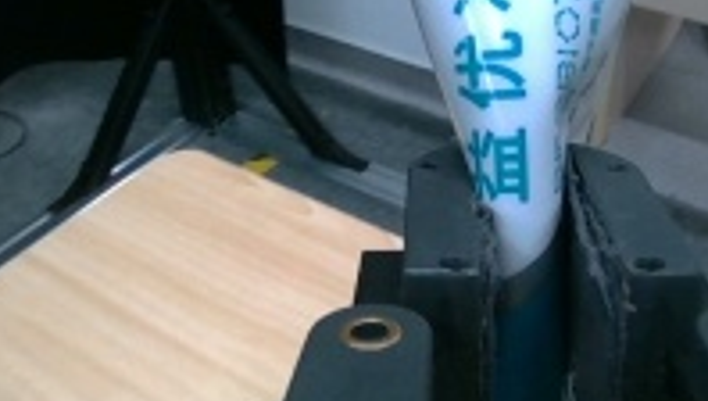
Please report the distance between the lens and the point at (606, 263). Around 78 mm
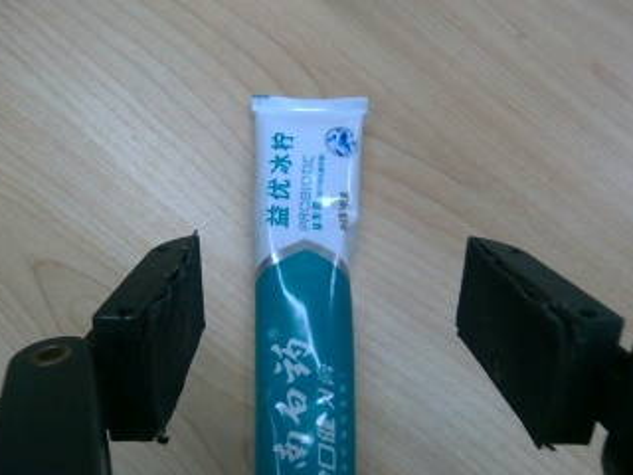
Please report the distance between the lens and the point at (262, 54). Around 184 mm
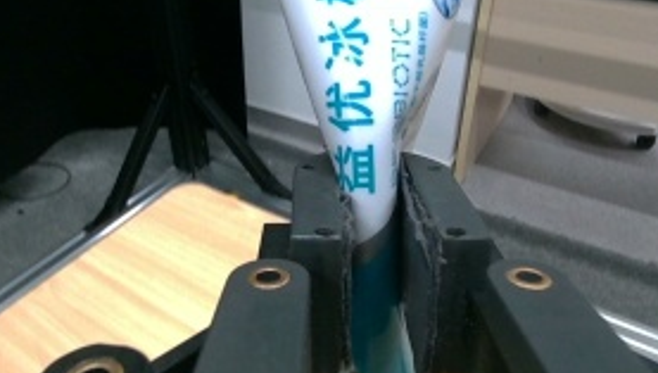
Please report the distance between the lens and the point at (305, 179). Around 94 mm
